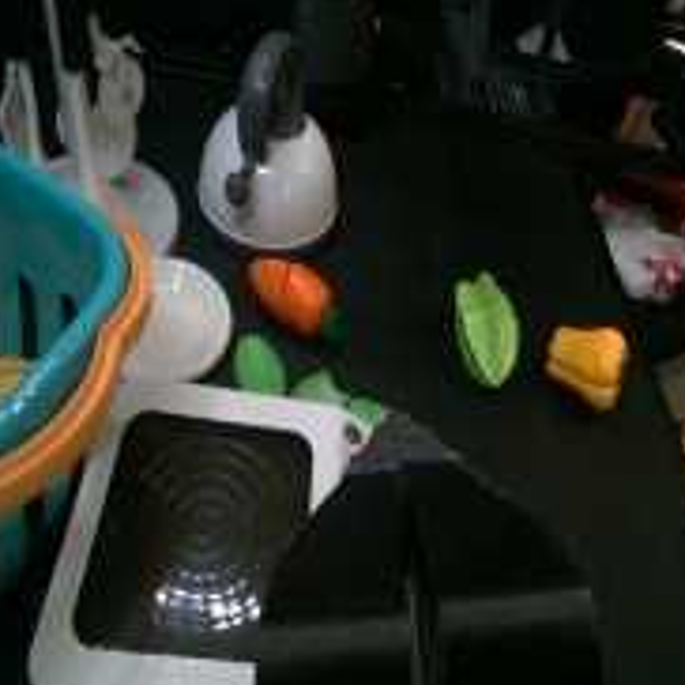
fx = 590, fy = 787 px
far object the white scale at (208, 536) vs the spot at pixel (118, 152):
spot at pixel (118, 152)
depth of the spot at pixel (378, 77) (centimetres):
65.3
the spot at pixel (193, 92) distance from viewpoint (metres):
0.609
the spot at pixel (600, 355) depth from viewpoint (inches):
16.4
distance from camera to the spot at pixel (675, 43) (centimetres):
79.5
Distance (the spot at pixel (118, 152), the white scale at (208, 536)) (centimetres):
26.3
